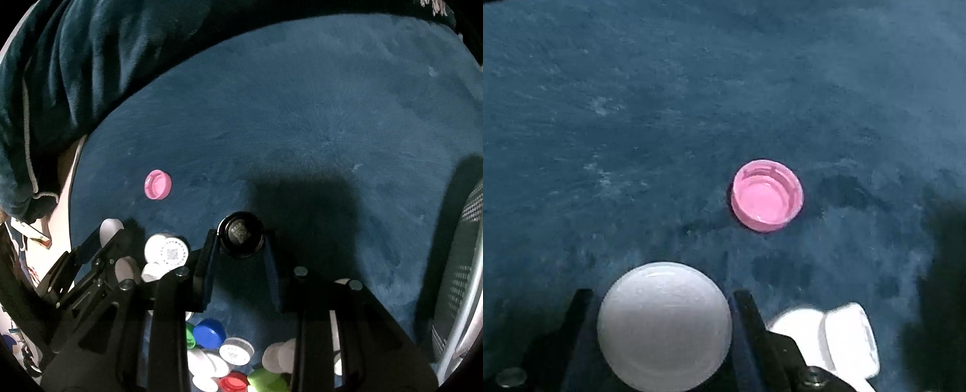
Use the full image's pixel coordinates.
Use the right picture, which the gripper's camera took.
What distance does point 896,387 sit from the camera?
0.146 metres

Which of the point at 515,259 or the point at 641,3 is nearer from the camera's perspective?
the point at 515,259

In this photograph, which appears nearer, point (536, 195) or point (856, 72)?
point (536, 195)

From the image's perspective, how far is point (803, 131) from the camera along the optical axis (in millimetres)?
205

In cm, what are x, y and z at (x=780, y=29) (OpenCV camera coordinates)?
(4.0, -11.1, 24.9)

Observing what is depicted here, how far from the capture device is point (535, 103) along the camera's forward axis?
0.600 ft

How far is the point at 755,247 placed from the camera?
6.57 inches

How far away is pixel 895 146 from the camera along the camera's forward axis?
0.706 feet

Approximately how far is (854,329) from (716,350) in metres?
0.060

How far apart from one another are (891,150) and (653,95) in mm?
135

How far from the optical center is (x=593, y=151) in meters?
0.175

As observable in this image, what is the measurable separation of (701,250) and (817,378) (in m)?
0.089

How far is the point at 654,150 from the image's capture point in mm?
181

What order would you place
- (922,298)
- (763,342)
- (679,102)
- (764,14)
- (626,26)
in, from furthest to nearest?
1. (764,14)
2. (626,26)
3. (679,102)
4. (922,298)
5. (763,342)

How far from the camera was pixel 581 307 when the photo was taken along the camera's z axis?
0.102 m

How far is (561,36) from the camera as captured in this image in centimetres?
21.2

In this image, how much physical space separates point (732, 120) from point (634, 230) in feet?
0.254

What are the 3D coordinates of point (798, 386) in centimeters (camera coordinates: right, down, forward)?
(1.7, 4.0, 7.7)

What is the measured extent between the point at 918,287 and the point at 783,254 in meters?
0.072

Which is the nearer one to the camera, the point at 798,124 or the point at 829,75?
the point at 798,124

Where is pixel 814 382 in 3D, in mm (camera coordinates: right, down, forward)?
(20, 39, 78)

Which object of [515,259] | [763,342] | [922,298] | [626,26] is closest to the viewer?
[763,342]

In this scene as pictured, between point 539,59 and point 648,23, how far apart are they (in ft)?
0.236
